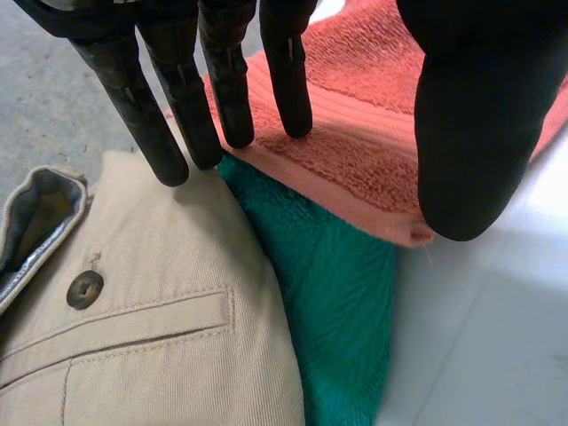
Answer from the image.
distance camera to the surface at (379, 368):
12 cm
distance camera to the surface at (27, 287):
17 cm
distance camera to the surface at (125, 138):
55 cm
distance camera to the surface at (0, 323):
16 cm
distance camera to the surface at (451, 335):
11 cm
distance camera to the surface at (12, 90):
48 cm
